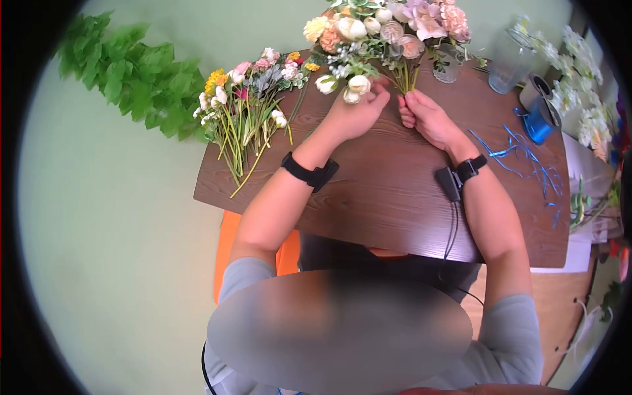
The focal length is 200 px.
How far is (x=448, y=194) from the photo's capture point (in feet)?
1.167

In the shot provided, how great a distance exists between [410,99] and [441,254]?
1.015ft

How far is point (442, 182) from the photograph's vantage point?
35.8 centimetres

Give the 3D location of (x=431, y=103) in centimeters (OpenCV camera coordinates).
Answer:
(19.4, -17.6, 31.7)

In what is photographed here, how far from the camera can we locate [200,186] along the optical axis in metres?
0.609

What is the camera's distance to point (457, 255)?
1.123ft

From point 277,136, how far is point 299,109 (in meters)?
0.099

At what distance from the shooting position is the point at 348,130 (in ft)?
0.966

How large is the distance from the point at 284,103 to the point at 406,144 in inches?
14.25

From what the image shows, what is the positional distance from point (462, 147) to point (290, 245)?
0.809m

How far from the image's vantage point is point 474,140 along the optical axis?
36.2cm

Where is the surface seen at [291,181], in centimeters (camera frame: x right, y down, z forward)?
(-5.9, -2.4, 31.9)

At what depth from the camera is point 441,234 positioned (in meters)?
0.361

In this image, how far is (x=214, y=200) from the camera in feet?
1.887

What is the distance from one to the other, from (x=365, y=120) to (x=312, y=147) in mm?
92

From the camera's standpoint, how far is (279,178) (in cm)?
32.1

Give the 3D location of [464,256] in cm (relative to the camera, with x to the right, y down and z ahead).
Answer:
(28.6, 12.8, 34.2)
